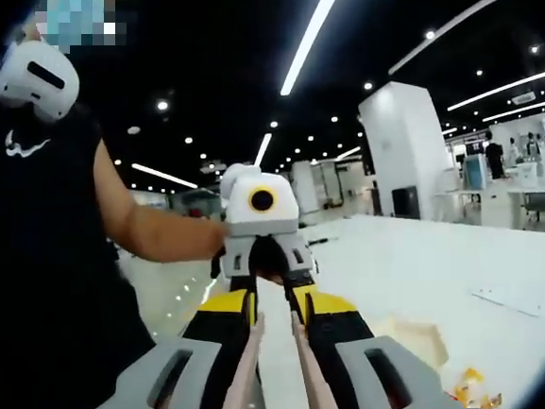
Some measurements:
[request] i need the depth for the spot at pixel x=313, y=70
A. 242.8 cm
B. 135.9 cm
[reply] A
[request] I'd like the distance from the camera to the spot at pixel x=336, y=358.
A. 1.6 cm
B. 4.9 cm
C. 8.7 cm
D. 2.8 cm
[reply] B
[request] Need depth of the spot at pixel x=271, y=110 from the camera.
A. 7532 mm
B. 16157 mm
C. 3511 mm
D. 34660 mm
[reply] C
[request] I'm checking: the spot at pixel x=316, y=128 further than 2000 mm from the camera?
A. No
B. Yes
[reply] B
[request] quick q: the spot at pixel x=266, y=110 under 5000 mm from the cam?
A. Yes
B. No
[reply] A
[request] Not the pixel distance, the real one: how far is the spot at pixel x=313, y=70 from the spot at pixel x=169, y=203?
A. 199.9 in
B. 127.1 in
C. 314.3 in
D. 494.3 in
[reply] A
